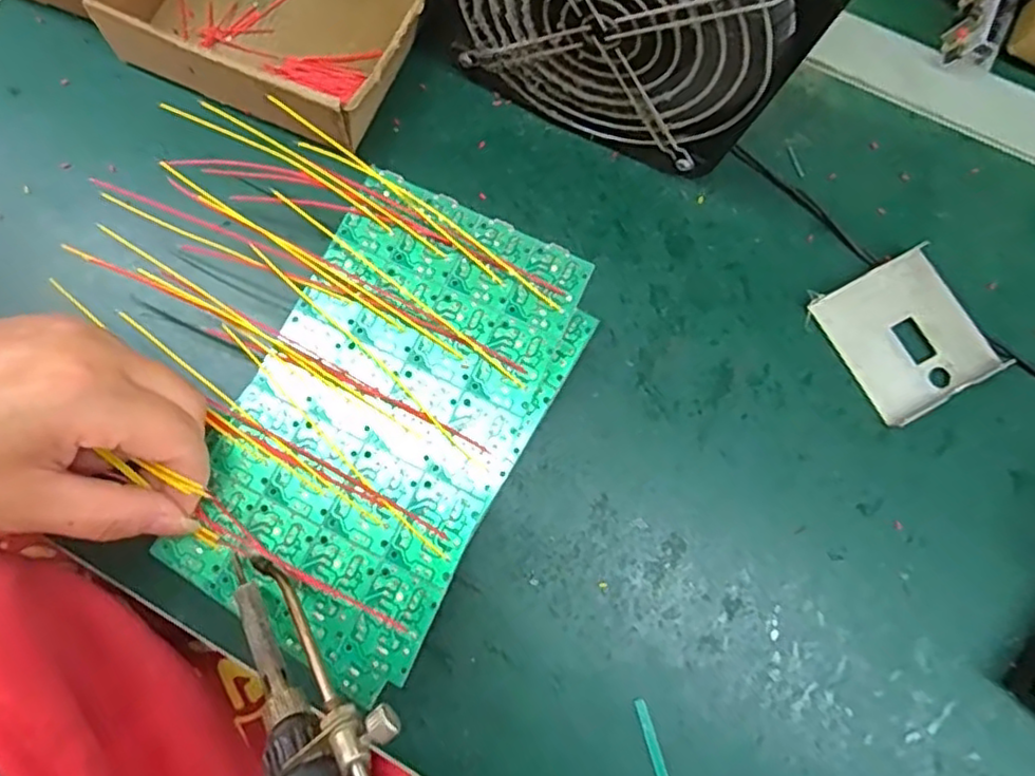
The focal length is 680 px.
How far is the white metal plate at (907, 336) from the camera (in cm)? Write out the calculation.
Edge pixels: (863, 274), (949, 400)
Actual span ≈ 7.3 cm
Apparent span = √((949 - 863)² + (400 - 274)²) = 153 px
Distance = focal length × actual span / apparent span = 680 × 7.3 / 153 = 32.4 cm
